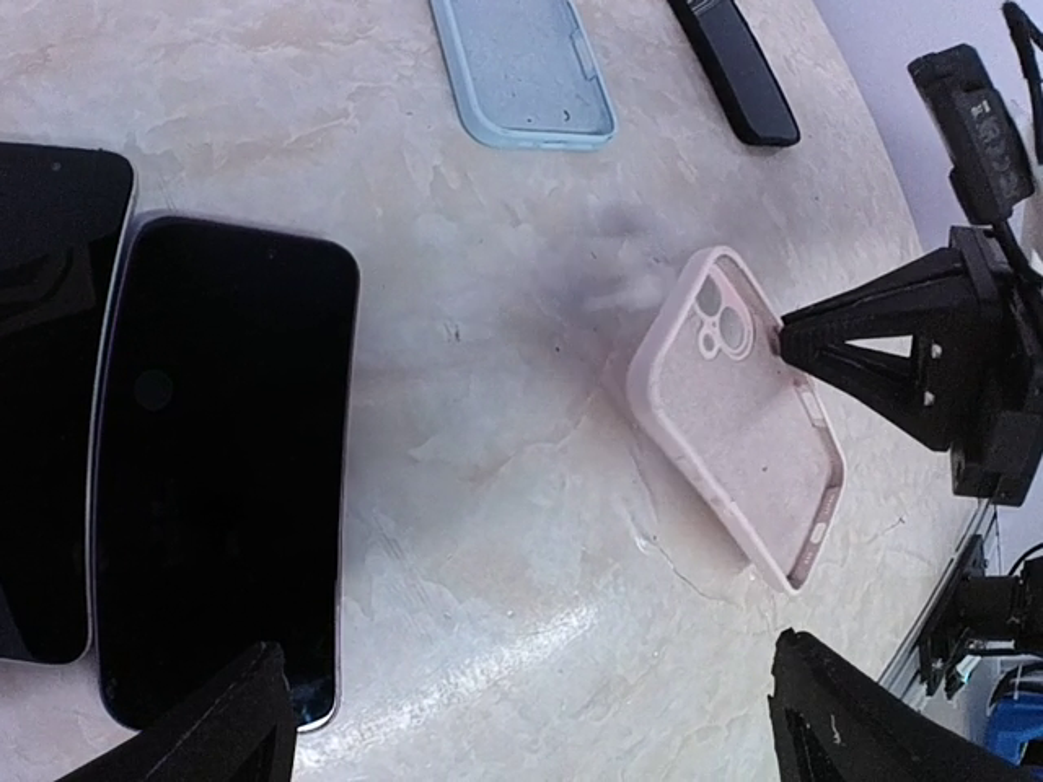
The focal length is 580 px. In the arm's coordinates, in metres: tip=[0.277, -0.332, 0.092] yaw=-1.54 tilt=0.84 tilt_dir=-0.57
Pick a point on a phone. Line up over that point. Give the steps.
Phone: pixel (222, 427)
Going straight down, the gripper lands at: (382, 608)
Gap right in the picture ≈ -0.049 m
Gap up in the picture ≈ 0.052 m
Picture right, in the arm's axes = (cos(yaw), sin(yaw)) = (cos(-1.54), sin(-1.54)) = (0.031, -1.000)
Picture up, in the arm's axes = (-sin(yaw), cos(yaw)) = (1.000, 0.031)
Move = gap right * picture right + gap up * picture up = -0.049 * (0.031, -1.000) + 0.052 * (1.000, 0.031) = (0.050, 0.051) m
Goal = tip + move = (0.277, -0.332) + (0.050, 0.051) = (0.327, -0.281) m
Length of the move = sqrt(0.050^2 + 0.051^2) = 0.071 m
Lined up before the move (within 0.02 m)? 0.071 >= 0.02, so no
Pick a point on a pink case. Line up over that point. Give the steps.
Pink case: pixel (740, 422)
Going straight down, the gripper lands at: (382, 608)
Gap right in the picture ≈ 0.122 m
Gap up in the picture ≈ 0.059 m
Picture right, in the arm's axes = (cos(yaw), sin(yaw)) = (cos(-1.54), sin(-1.54)) = (0.031, -1.000)
Picture up, in the arm's axes = (-sin(yaw), cos(yaw)) = (1.000, 0.031)
Move = gap right * picture right + gap up * picture up = 0.122 * (0.031, -1.000) + 0.059 * (1.000, 0.031) = (0.063, -0.120) m
Goal = tip + move = (0.277, -0.332) + (0.063, -0.120) = (0.340, -0.452) m
Length of the move = sqrt(0.063^2 + (-0.120)^2) = 0.136 m
Lined up before the move (within 0.02 m)? 0.136 >= 0.02, so no
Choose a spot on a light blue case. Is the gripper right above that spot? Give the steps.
Light blue case: pixel (527, 82)
Going straight down, the gripper lands at: (382, 608)
Gap right in the picture ≈ 0.051 m
Gap up in the picture ≈ 0.208 m
Picture right, in the arm's axes = (cos(yaw), sin(yaw)) = (cos(-1.54), sin(-1.54)) = (0.031, -1.000)
Picture up, in the arm's axes = (-sin(yaw), cos(yaw)) = (1.000, 0.031)
Move = gap right * picture right + gap up * picture up = 0.051 * (0.031, -1.000) + 0.208 * (1.000, 0.031) = (0.210, -0.045) m
Goal = tip + move = (0.277, -0.332) + (0.210, -0.045) = (0.487, -0.377) m
Length of the move = sqrt(0.210^2 + (-0.045)^2) = 0.215 m
Lined up (within 0.02 m)? 0.215 >= 0.02, so no
